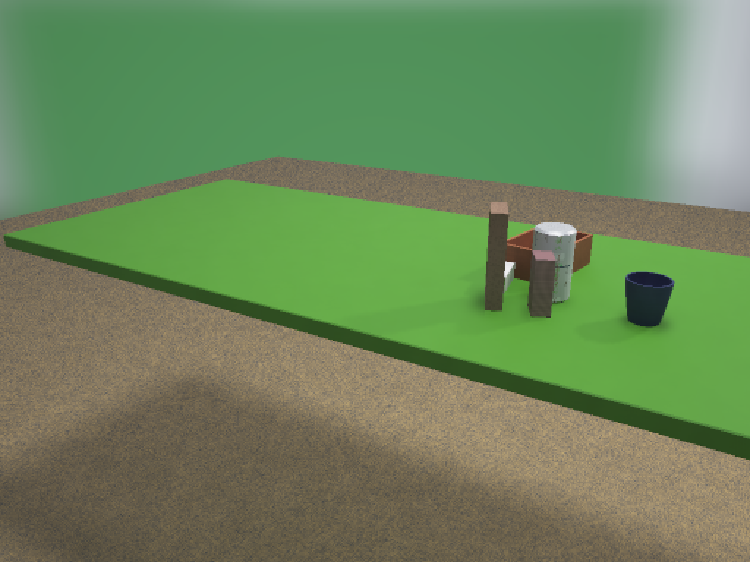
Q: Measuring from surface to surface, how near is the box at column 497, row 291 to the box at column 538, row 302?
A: approximately 0.04 m
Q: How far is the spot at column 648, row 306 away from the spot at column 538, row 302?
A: approximately 0.16 m
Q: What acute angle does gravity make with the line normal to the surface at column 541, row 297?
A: approximately 89°
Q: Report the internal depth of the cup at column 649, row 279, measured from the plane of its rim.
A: approximately 0.07 m
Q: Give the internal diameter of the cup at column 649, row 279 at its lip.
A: approximately 0.06 m
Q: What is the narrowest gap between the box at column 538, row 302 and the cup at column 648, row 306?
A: approximately 0.11 m
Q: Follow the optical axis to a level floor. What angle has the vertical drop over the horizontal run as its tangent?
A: approximately 21°
